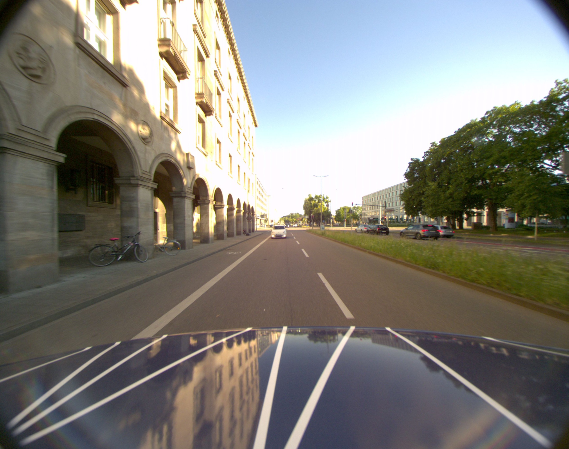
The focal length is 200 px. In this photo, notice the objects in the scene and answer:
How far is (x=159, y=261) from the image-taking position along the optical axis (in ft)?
27.9

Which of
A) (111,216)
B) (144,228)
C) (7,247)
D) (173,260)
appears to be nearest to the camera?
(7,247)

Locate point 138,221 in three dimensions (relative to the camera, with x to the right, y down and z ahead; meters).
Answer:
(-5.72, -0.19, 7.75)

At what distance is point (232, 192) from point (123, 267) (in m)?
15.0

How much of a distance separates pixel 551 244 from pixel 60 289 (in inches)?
1089

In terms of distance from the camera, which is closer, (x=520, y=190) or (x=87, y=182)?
(x=87, y=182)

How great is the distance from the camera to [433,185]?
27.2 m

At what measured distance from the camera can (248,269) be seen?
7470mm

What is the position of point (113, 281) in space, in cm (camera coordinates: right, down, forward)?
(-486, 155, 564)

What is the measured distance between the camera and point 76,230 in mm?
8612

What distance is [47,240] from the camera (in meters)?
4.79

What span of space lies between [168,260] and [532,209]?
27173 millimetres

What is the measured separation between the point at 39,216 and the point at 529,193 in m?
28.9

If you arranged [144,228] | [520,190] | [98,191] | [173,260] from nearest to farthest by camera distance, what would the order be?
1. [144,228]
2. [173,260]
3. [98,191]
4. [520,190]

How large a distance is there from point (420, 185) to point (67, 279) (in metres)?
39.9

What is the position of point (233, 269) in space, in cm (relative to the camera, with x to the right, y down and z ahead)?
(-196, 162, 749)

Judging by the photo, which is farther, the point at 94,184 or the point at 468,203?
the point at 468,203

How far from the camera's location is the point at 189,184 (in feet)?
39.0

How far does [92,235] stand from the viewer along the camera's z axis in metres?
9.49

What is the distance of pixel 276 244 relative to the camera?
54.1ft

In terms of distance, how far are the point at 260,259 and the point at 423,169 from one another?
34.9 meters

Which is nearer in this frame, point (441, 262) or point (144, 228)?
point (441, 262)

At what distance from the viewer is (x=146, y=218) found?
820 centimetres
